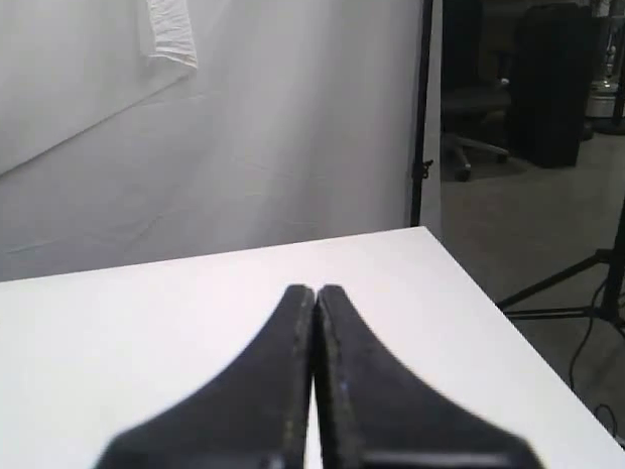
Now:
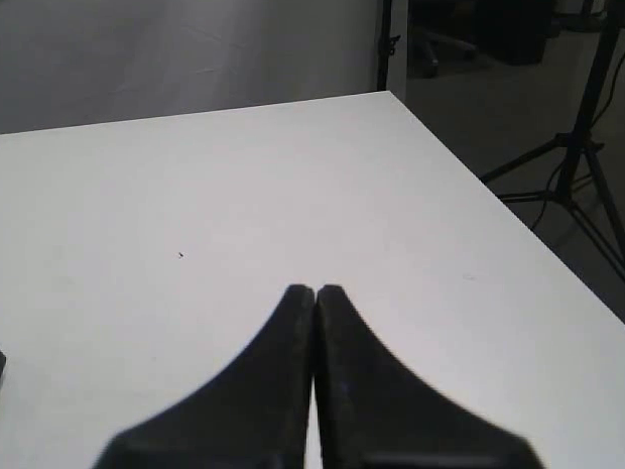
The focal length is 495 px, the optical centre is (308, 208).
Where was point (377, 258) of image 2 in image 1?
hidden
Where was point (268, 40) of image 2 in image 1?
[308, 167]
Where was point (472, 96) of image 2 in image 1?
[507, 199]
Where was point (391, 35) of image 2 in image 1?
[424, 160]
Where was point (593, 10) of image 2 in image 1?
[624, 113]
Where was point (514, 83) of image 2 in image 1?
[550, 186]
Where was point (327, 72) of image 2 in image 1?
[363, 192]
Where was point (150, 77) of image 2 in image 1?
[199, 202]
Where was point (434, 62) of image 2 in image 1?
[467, 166]
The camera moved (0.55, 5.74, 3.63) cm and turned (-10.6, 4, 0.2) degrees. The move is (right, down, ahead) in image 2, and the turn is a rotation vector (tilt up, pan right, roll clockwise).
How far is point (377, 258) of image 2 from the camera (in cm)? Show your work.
In image 1: hidden, so can't triangulate
Depth ≈ 40.1 cm
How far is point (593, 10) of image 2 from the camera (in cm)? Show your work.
In image 1: (624, 113)
Lens distortion: small
Corrected for the turn = (624, 113) rotated by (10.6, -4, -0.2) degrees = (592, 19)
Shift in y = 19 - 10 = 9 px, too small to triangulate
Depth ≈ 426.9 cm
